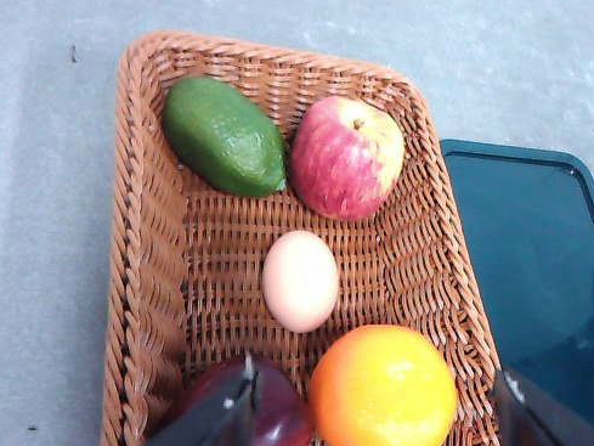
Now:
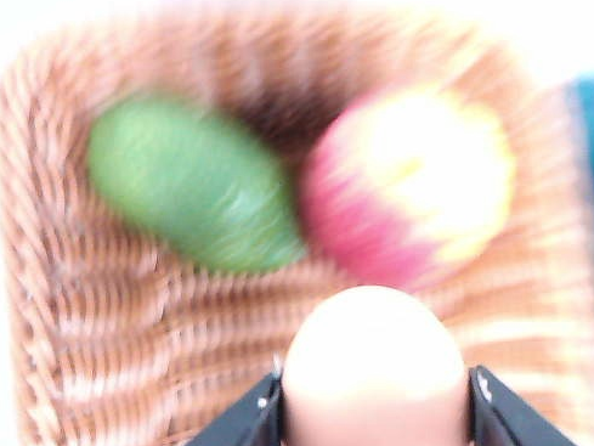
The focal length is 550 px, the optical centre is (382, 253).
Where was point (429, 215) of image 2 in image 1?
[370, 147]
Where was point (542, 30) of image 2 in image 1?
[431, 112]
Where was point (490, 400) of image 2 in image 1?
on the gripper
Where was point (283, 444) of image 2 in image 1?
on the gripper
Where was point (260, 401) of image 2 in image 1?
on the gripper
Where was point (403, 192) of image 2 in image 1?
[356, 132]
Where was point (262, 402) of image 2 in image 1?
on the gripper
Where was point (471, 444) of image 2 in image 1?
on the gripper
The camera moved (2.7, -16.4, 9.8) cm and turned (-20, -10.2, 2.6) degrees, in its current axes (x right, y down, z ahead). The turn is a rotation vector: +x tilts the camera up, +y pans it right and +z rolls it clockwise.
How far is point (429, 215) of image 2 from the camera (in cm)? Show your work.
In image 1: (370, 147)
Lens distortion: small
Without the rotation = (370, 147) rotated by (20, 10.2, -2.6) degrees = (465, -81)
Shift in y = -81 − 215 = -296 px
Pixels from centre = -81 − 253 = -334 px
Depth = (focal length × move down − pixels from centre × move ahead) / shift = (550 × (-16.4) − (-334) × 9.8) / (-296) = (-9020 − (-3273.2)) / (-296) = -5746.8 / (-296) = 19.4 cm
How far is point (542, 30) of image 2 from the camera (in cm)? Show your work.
In image 1: (431, 112)
Lens distortion: small
Without the rotation = (431, 112) rotated by (20, 10.2, -2.6) degrees = (539, -139)
Shift in y = -139 − 30 = -169 px
Pixels from centre = -139 − 253 = -392 px
Depth = (focal length × move down − pixels from centre × move ahead) / shift = (550 × (-16.4) − (-392) × 9.8) / (-169) = (-9020 − (-3841.6)) / (-169) = -5178.4 / (-169) = 30.6 cm
